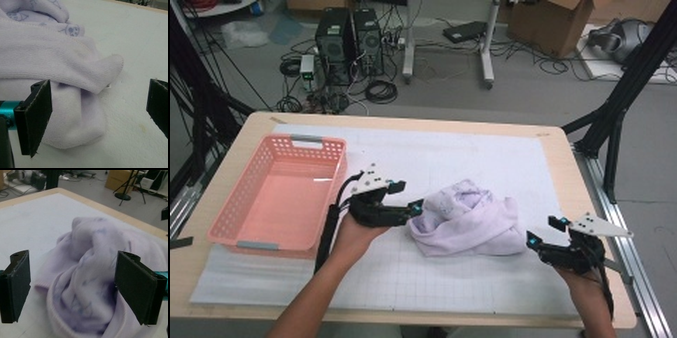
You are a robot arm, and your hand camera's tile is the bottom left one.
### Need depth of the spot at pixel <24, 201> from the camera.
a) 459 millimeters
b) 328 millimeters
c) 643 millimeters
a

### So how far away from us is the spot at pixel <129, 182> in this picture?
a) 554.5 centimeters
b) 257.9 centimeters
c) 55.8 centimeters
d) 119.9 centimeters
b

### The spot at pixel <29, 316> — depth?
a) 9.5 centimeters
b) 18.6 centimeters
b

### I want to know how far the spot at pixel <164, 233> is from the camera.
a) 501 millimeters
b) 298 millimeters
a

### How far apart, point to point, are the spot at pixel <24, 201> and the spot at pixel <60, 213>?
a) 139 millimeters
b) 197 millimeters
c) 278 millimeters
a

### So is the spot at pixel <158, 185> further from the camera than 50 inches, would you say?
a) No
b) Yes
b

